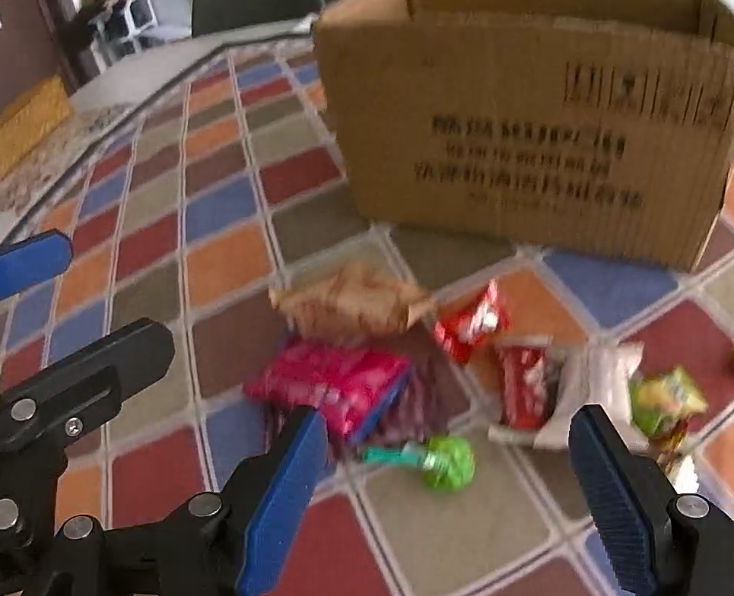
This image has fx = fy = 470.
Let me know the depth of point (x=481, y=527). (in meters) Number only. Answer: 0.184
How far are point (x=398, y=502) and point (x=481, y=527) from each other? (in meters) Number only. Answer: 0.040
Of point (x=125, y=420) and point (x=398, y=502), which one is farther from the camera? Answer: point (x=125, y=420)
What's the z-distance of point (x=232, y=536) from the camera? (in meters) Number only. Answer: 0.074
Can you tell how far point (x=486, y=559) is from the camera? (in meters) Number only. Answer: 0.174
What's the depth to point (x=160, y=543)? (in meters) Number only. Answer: 0.069
